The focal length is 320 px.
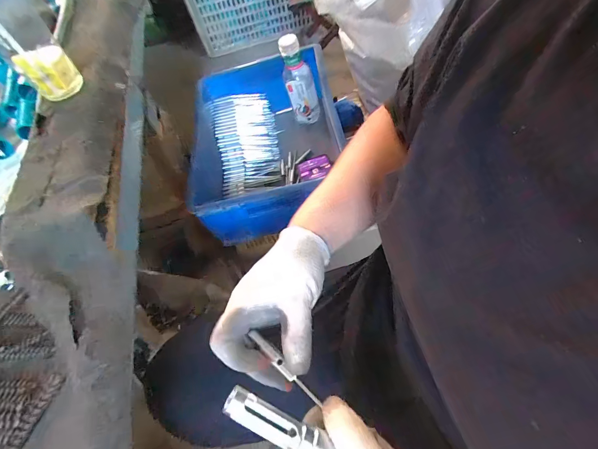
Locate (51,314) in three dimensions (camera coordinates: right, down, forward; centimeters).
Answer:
(-22.7, 8.2, 29.7)

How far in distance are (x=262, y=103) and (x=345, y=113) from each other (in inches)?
8.88

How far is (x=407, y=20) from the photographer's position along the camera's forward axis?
0.491 m

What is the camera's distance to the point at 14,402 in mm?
268

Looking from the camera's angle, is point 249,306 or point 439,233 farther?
point 249,306

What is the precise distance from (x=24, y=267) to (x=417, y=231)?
357 mm

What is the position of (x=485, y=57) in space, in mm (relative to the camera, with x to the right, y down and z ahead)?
(110, -99, 192)

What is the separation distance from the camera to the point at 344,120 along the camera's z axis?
854 millimetres

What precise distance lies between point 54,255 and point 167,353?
0.550 metres

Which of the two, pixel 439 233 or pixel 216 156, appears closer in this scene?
pixel 439 233

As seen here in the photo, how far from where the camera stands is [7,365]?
28.6 centimetres

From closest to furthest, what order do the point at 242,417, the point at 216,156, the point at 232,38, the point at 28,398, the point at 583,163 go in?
the point at 583,163 → the point at 242,417 → the point at 28,398 → the point at 216,156 → the point at 232,38

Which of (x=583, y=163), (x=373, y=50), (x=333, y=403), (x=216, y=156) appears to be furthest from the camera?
(x=216, y=156)

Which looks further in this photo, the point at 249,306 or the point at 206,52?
the point at 206,52

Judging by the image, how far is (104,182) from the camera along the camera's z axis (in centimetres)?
37.7

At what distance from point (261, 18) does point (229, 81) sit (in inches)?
58.90

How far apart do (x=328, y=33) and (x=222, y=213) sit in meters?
1.334

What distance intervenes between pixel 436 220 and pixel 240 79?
2.470ft

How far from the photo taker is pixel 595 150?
0.155 m

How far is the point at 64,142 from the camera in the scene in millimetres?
395

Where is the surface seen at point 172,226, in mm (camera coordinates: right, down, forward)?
(-351, 7, 902)

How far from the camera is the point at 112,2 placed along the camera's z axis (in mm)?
718

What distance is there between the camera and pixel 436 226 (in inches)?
8.49
